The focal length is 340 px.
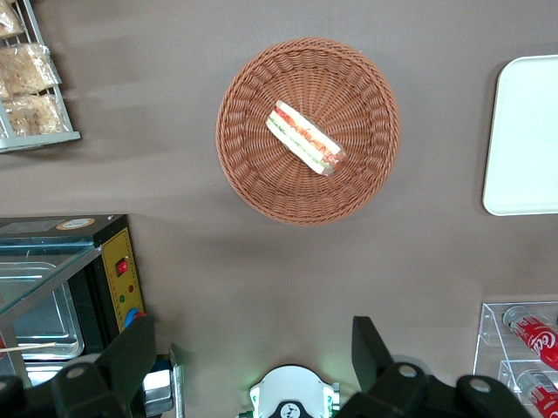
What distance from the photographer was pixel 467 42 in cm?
53.6

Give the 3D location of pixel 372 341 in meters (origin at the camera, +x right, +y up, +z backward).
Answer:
(0.033, -0.047, -0.123)

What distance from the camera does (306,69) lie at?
545 mm

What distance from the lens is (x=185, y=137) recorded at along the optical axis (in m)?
0.598

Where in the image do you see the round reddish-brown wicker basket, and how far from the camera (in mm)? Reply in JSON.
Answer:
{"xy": [243, 173], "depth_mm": 585}

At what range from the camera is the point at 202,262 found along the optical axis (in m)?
0.670

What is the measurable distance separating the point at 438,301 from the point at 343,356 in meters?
0.231

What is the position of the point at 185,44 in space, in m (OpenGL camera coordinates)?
(-0.158, 0.278, -0.553)

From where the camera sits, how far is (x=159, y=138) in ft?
1.969

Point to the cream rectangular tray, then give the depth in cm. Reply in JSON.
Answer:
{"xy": [527, 138], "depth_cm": 57.5}

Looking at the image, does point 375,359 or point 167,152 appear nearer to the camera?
point 375,359

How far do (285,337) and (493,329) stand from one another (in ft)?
1.402

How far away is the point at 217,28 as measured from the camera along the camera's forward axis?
544 millimetres

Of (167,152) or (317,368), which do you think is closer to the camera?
(167,152)

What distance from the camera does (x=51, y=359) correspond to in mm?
622

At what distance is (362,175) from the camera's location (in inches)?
22.83

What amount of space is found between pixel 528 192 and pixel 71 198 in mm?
844

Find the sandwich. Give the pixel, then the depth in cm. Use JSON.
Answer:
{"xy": [305, 138], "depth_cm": 49.9}

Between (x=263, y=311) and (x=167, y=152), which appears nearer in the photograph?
(x=167, y=152)

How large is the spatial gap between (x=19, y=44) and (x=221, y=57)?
0.312m
